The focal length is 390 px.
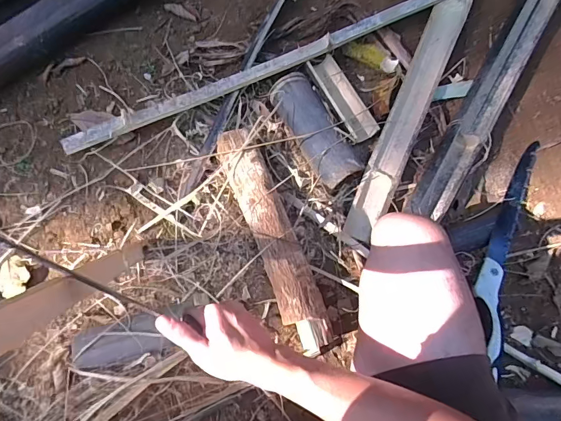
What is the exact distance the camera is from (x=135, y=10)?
91.1 centimetres

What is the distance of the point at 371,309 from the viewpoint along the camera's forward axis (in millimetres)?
531

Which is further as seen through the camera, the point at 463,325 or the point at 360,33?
the point at 360,33

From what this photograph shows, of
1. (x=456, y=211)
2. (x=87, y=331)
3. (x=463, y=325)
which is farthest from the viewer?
(x=456, y=211)

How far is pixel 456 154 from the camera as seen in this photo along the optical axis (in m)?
0.80

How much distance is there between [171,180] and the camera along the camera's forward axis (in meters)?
0.79

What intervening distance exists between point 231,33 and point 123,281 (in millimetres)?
587

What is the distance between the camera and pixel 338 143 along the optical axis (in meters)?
0.77

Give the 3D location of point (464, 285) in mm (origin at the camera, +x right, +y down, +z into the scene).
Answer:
(240, 97, 513)

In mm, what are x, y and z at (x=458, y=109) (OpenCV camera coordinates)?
(380, -215, 839)

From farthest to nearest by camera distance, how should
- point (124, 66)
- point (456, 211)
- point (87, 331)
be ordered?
point (124, 66) > point (456, 211) > point (87, 331)

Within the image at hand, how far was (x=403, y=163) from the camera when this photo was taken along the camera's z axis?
79.7cm

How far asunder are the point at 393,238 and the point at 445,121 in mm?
423

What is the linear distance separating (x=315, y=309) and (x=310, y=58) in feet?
1.71

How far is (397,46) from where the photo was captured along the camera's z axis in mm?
869

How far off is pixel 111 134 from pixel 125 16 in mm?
325

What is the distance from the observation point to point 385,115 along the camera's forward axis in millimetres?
834

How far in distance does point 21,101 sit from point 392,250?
2.703ft

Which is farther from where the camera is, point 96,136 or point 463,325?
point 96,136

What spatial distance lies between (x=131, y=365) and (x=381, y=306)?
0.46m

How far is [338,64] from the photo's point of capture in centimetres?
86.1

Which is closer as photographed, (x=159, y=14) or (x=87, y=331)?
(x=87, y=331)

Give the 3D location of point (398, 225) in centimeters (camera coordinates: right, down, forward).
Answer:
(16.0, 2.0, 53.6)
